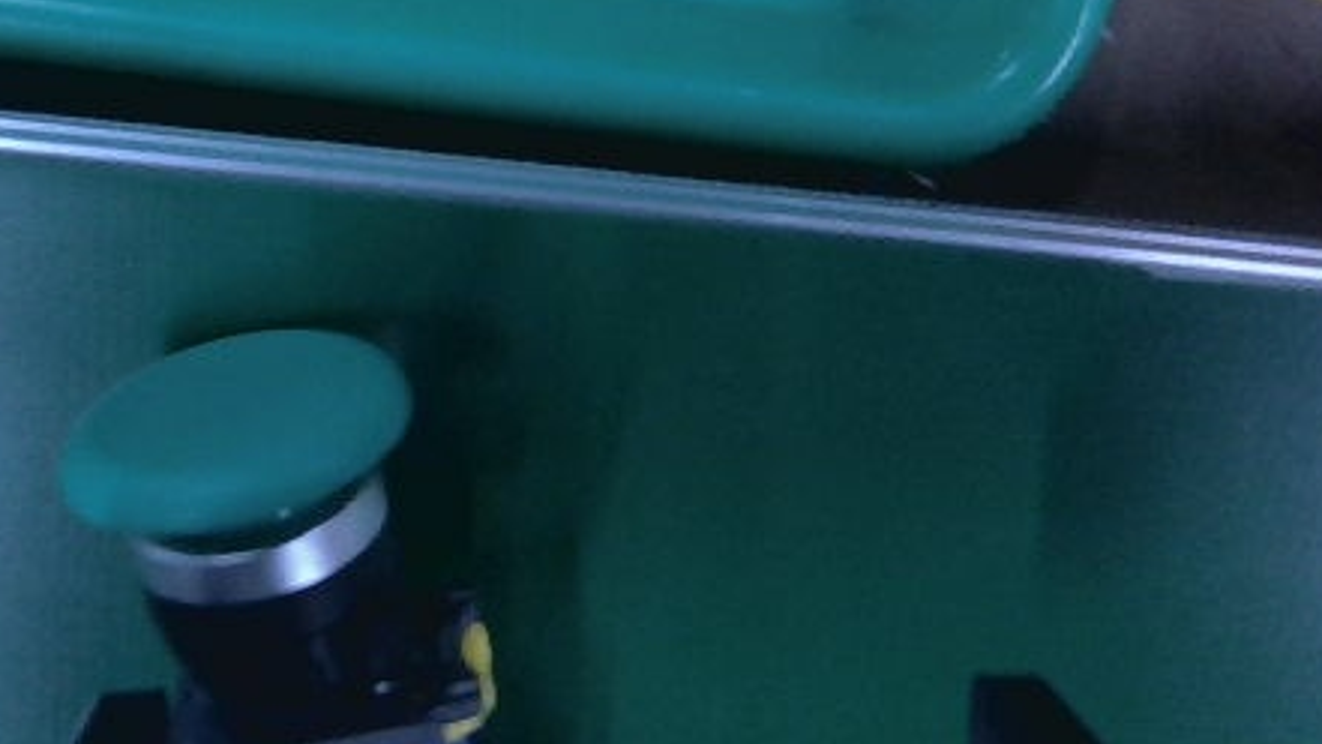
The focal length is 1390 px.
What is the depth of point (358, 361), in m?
0.164
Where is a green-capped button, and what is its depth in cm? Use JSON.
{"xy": [244, 430], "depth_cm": 15.2}
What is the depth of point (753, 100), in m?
0.209
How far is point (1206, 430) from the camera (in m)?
0.174
